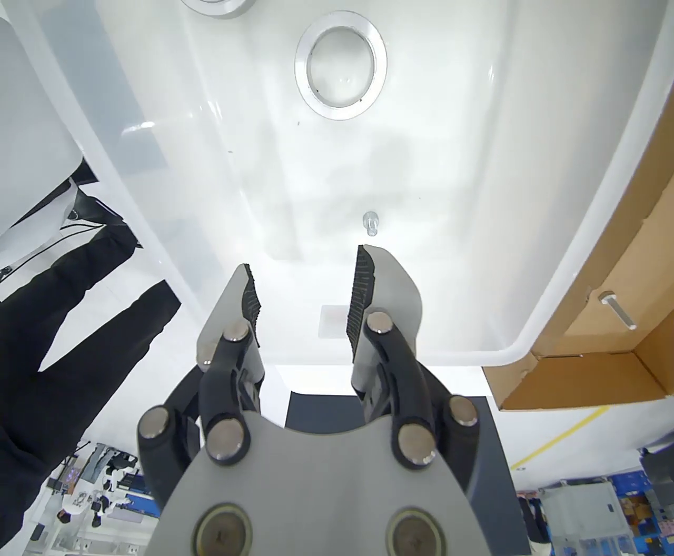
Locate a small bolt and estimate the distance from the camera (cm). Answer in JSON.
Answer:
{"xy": [372, 220], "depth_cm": 20.2}

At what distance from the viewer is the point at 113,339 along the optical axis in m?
0.700

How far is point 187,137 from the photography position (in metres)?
0.174

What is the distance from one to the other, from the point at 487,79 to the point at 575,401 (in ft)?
1.127

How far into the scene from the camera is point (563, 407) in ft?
0.846

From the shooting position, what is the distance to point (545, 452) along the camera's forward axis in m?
2.741

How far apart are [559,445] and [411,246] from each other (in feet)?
13.104

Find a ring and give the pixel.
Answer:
[340, 65]

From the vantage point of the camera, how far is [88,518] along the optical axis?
3.550 m

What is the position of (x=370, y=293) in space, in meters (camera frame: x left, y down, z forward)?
(-0.018, 0.010, 0.098)

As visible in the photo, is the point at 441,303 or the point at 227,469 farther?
the point at 441,303

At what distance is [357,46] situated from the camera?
0.135 m

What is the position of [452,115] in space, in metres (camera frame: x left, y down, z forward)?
(-0.080, -0.094, 0.153)

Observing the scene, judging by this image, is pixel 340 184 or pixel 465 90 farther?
pixel 340 184

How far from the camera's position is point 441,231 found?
20.6 centimetres

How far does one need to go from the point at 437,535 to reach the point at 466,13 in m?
0.205

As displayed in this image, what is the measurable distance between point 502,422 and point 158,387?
3191 millimetres

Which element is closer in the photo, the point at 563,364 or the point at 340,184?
the point at 340,184

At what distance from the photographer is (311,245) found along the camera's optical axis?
0.228 metres
